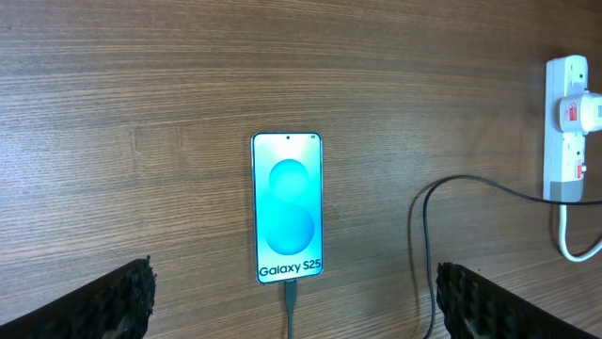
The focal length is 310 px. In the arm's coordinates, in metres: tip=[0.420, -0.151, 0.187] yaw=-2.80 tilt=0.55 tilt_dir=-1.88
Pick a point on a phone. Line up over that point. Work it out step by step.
Phone: at (285, 152)
Going straight down, the gripper lands at: (225, 200)
Gap right in the picture ≈ 0.056 m
Gap up in the picture ≈ 0.046 m
Picture right, in the arm's axes = (cos(yaw), sin(yaw)) = (cos(-2.80), sin(-2.80)) = (-0.942, -0.335)
Picture up, in the arm's axes = (-sin(yaw), cos(yaw)) = (0.335, -0.942)
Move = gap right * picture right + gap up * picture up = 0.056 * (-0.942, -0.335) + 0.046 * (0.335, -0.942) = (-0.037, -0.062) m
Target = tip + move = (0.420, -0.151) + (-0.037, -0.062) = (0.383, -0.213) m
Length of the move = sqrt((-0.037)^2 + (-0.062)^2) = 0.072 m
Lined up before the move (within 0.02 m)? 0.072 >= 0.02, so no
